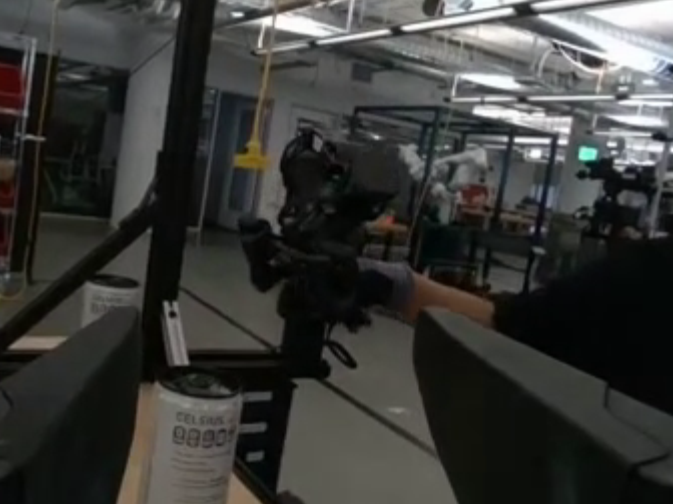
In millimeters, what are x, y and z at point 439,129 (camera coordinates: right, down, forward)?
(729, -905, 4891)

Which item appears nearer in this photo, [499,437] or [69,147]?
[499,437]

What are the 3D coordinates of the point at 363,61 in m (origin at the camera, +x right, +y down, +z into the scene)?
(0.192, -1.485, 5.075)

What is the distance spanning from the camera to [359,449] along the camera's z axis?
295.2cm

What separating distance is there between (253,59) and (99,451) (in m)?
5.068

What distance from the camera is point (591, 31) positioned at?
4856 millimetres

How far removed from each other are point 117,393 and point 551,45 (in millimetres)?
5435

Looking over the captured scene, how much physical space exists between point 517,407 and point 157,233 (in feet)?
2.462

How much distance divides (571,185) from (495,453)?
15.905ft

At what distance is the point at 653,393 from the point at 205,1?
644 mm

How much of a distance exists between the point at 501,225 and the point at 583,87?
1.249m

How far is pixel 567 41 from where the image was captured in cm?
496.8

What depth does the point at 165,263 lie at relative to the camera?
79.7 cm

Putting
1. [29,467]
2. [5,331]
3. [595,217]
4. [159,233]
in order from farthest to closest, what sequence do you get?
[595,217] → [159,233] → [5,331] → [29,467]

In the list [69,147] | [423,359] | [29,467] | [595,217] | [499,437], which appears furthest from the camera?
[69,147]

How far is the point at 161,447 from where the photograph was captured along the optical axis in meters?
0.383

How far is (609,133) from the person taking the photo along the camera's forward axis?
4752mm

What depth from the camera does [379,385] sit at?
12.381 feet

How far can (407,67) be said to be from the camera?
16.752 feet

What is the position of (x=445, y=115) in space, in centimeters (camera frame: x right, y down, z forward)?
(80.0, -104.3, 506.5)

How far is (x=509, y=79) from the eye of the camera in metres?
5.167

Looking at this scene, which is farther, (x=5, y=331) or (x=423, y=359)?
(x=5, y=331)

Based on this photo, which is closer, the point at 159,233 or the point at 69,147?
the point at 159,233
